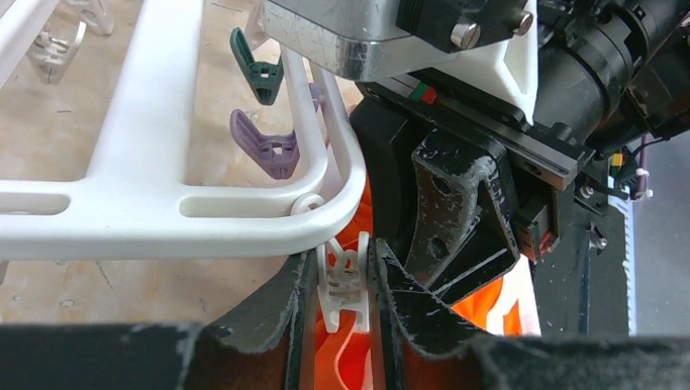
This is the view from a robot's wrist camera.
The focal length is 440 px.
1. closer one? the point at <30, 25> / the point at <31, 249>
point at <31, 249>
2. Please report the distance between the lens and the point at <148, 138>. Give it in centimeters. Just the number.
12.8
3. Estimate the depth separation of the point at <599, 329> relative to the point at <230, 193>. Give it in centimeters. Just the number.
26.6
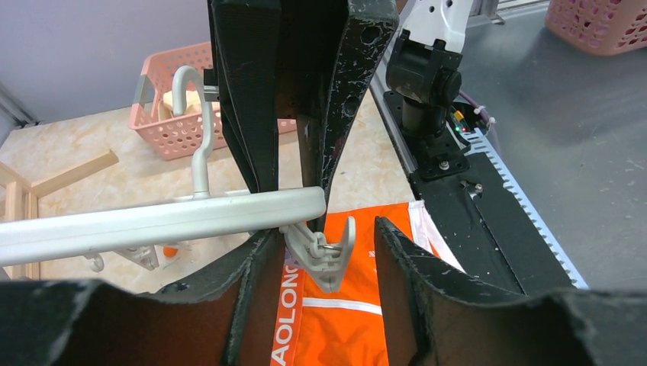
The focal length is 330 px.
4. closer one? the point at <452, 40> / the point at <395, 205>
point at <452, 40>
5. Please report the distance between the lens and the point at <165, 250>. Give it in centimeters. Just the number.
42.8
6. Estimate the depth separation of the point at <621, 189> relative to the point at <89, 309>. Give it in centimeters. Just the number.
37.6
